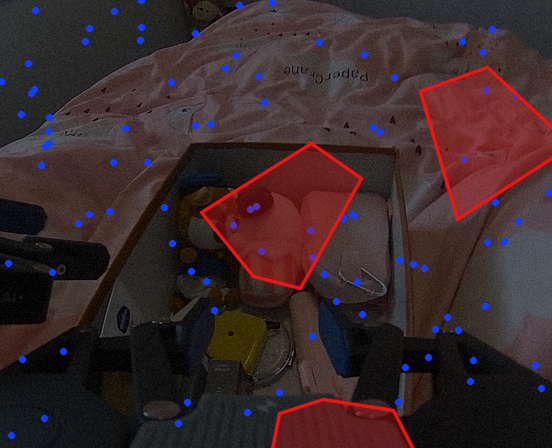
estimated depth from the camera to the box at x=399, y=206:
29.0 centimeters.
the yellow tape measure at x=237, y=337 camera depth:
29.4 centimeters.
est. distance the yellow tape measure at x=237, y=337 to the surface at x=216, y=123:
37.3 centimeters.
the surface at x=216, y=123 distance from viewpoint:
55.5 centimeters.
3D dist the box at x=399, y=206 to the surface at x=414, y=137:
24.8 centimeters.
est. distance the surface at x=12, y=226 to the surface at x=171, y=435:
16.7 centimeters.
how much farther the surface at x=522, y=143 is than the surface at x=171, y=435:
44.6 centimeters.
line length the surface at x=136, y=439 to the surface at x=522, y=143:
65.2 centimeters.
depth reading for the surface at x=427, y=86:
60.9 centimeters.
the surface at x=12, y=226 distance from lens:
15.4 centimeters.
